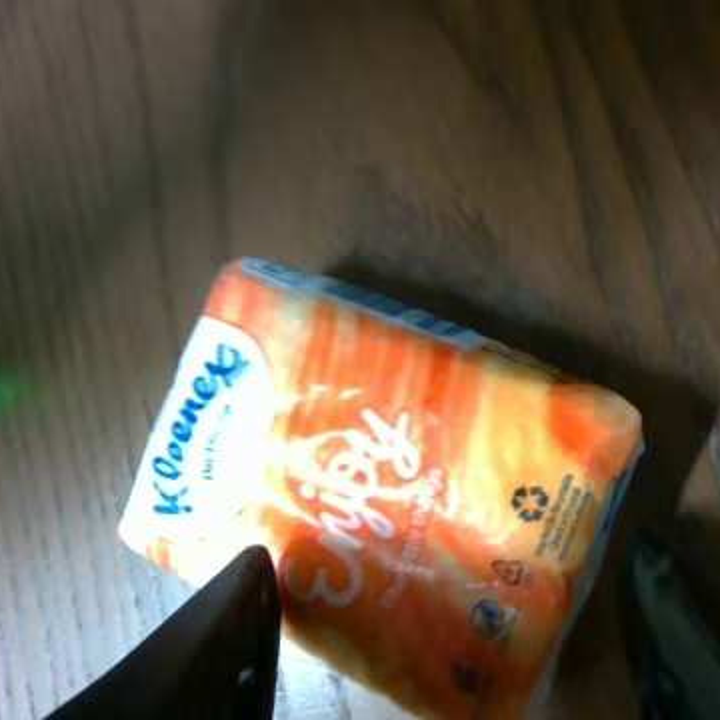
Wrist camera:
[INFO] the small orange Kleenex pack offset from gripper (L/R) (centimetres; use signs: + is right): -0.8
[INFO] gripper-frame up/down to the small orange Kleenex pack (centimetres; count down as positive): -2.0
[INFO] forward gap from the jaw tips along the gripper's pointing direction to the small orange Kleenex pack (centimetres): 0.9
